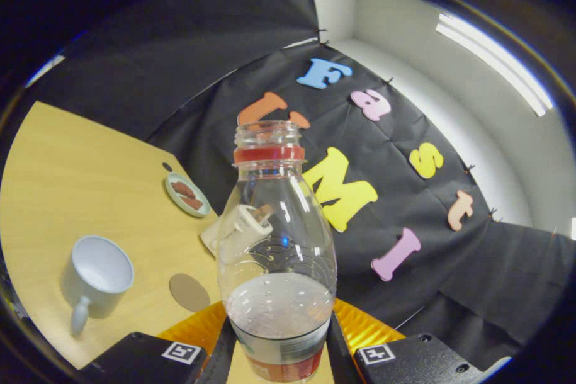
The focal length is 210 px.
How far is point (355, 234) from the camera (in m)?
0.895
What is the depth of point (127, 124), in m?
0.736
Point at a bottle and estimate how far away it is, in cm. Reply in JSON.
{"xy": [276, 257], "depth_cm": 8.5}
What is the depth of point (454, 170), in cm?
94.7
